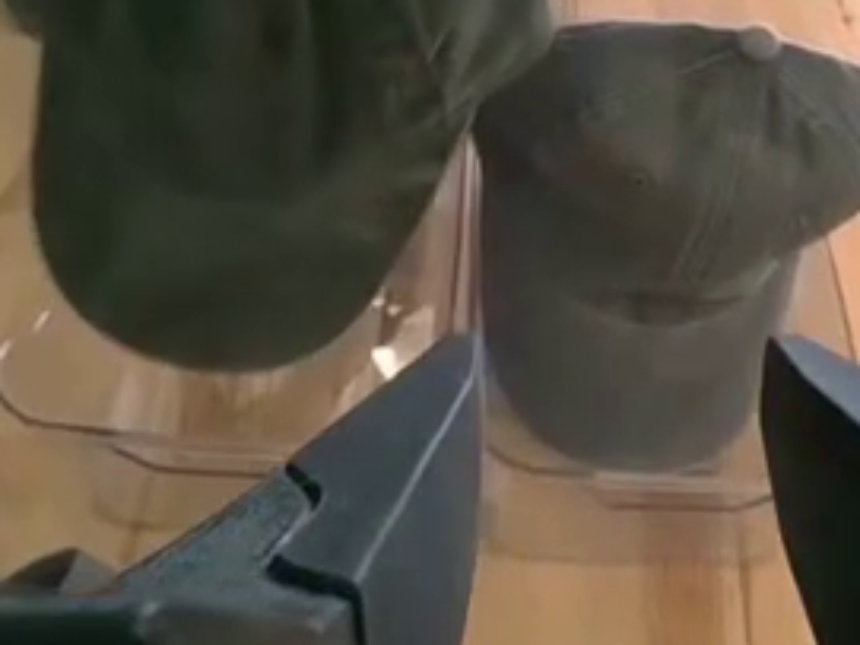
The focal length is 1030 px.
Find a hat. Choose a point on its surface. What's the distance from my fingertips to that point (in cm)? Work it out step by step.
Where the fingertips would meet: pixel (639, 370), depth ~ 10.9 cm
Hat: pixel (683, 144), depth ~ 40.8 cm
Forward = object depth - fingertip depth = 40.8 - 10.9 = 29.9 cm
Right of the fingertips ~ 4.7 cm
Down from the fingertips ~ -3.9 cm
Straight-line distance = sqrt(forward**2 + right**2 + down**2) = sqrt(29.9**2 + 4.7**2 + (-3.9)**2) = 30.5 cm
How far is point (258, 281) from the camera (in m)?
0.336
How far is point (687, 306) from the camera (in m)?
0.452
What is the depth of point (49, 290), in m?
0.521
